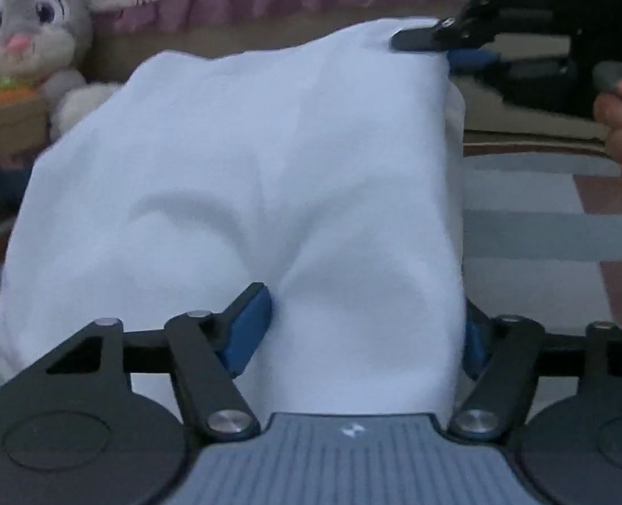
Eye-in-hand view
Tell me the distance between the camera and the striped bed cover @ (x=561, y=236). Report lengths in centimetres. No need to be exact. That's 33 centimeters.
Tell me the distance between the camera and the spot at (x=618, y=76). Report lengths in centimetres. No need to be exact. That's 14 centimeters.
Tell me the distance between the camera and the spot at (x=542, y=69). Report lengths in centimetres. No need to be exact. That's 17 centimeters.
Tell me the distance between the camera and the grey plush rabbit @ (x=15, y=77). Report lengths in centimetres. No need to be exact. That's 45 centimeters.
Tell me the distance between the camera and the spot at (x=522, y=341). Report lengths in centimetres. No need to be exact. That's 9 centimeters.
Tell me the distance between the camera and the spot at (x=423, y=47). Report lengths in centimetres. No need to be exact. That's 19 centimeters.
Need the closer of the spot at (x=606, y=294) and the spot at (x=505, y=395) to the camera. I'd say the spot at (x=505, y=395).
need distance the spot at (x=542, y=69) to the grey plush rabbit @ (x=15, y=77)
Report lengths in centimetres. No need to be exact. 62 centimeters
